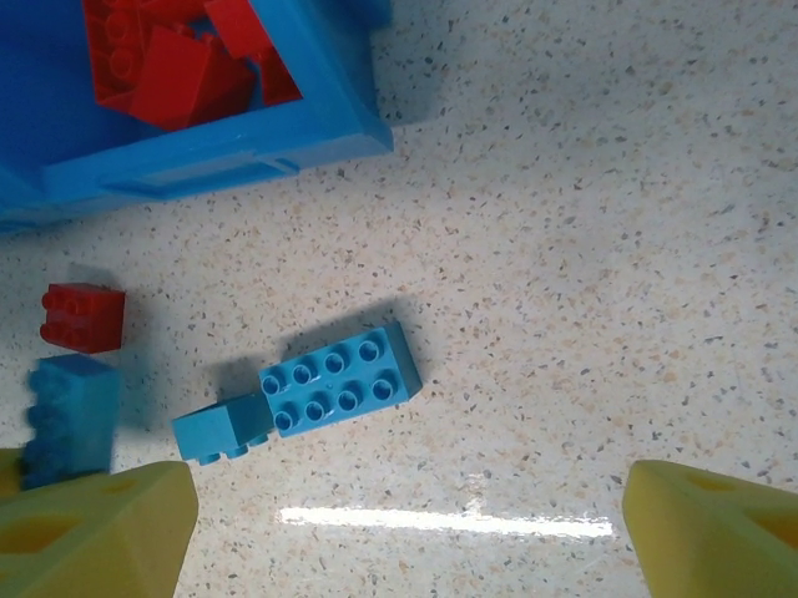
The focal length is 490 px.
Taken left-right from the claw, the tray at (225, 150) is located 6 cm left.
As shown by the wrist cam, the gripper reaches the tray at (225, 150) in aim by moving up.
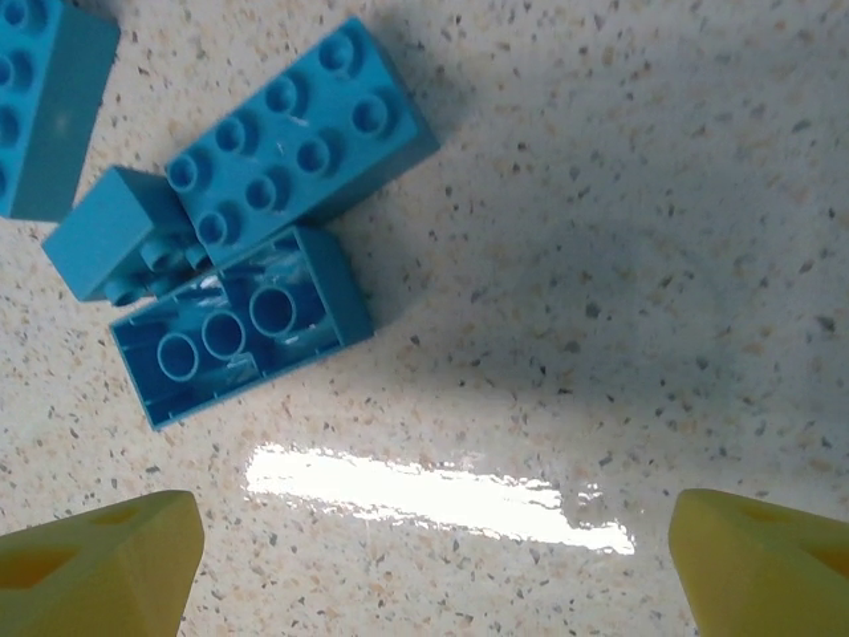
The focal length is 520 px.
Taken left-right from the claw, the blue bricks at (299, 141) is located 3 cm left.
As shown by the wrist cam, the gripper reaches the blue bricks at (299, 141) in aim by moving up.
